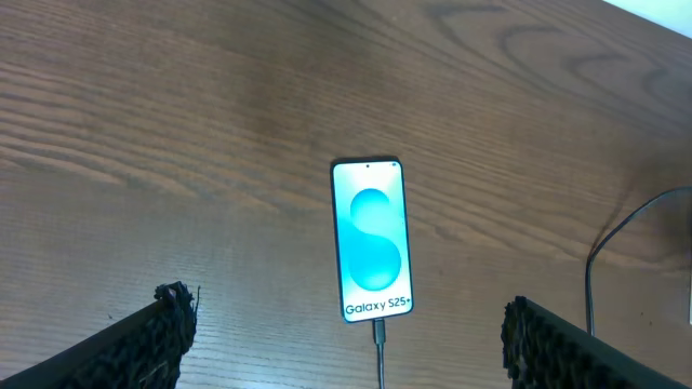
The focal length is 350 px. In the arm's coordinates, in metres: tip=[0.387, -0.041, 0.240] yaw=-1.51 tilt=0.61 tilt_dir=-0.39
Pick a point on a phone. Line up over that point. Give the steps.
Phone: at (369, 196)
Going straight down, the gripper lands at: (269, 252)
Gap right in the picture ~ 0.096 m
Gap up in the picture ~ 0.056 m
Picture right, in the arm's axes = (cos(yaw), sin(yaw)) = (cos(-1.51), sin(-1.51)) = (0.061, -0.998)
Picture up, in the arm's axes = (-sin(yaw), cos(yaw)) = (0.998, 0.061)
Move = gap right * picture right + gap up * picture up = 0.096 * (0.061, -0.998) + 0.056 * (0.998, 0.061) = (0.062, -0.092) m
New position = tip + move = (0.387, -0.041) + (0.062, -0.092) = (0.449, -0.133) m
Distance to move = sqrt(0.062**2 + (-0.092)**2) = 0.111 m
Lined up before the move (within 0.02 m)? 0.111 >= 0.02, so no
